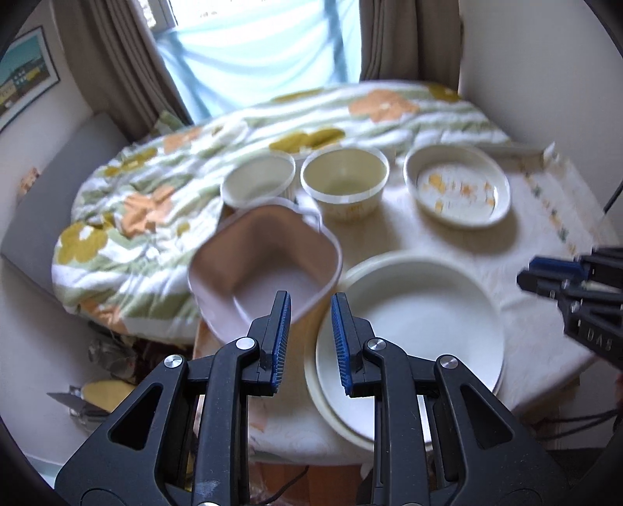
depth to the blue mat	no blue mat in this image
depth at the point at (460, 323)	20.1 centimetres
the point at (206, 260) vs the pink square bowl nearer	the point at (206, 260)
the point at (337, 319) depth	9.5 centimetres
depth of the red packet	red packet not visible
